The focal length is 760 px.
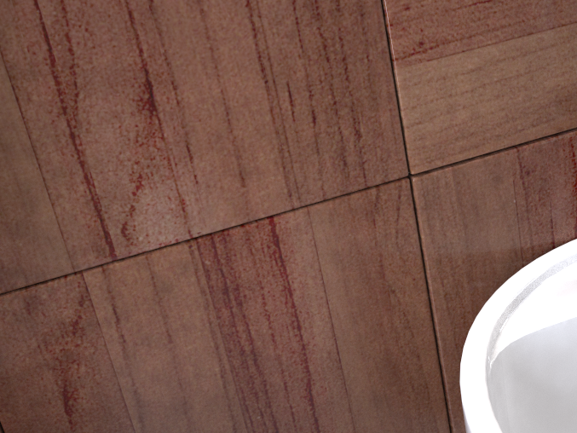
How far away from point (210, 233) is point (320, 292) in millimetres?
93

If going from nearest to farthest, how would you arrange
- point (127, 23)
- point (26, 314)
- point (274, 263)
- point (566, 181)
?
1. point (127, 23)
2. point (26, 314)
3. point (274, 263)
4. point (566, 181)

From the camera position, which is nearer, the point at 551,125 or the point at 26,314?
the point at 26,314

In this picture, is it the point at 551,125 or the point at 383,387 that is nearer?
the point at 551,125

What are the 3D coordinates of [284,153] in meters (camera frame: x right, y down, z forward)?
(0.00, -0.04, 0.51)

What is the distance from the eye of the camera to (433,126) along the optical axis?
0.53 m

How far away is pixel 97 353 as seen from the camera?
1.70ft

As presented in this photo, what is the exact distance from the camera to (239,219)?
0.51m

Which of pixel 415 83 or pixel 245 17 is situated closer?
pixel 245 17

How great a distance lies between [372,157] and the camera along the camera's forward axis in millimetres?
522

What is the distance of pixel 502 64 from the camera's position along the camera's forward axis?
1.72ft

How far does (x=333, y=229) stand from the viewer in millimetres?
533

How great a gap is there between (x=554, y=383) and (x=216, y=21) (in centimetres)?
33

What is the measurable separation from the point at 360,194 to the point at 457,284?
11 centimetres

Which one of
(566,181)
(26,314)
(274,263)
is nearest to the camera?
(26,314)

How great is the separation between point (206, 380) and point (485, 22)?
1.04 feet

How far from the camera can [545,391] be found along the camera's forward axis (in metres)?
0.52

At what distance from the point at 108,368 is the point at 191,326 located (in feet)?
0.20

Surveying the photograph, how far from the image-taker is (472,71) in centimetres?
52

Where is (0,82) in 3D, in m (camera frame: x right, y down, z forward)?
(-0.17, -0.08, 0.45)

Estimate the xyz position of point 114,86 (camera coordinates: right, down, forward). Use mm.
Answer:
(-107, -80, 465)

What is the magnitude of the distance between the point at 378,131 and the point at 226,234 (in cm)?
13

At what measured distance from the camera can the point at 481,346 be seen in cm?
48
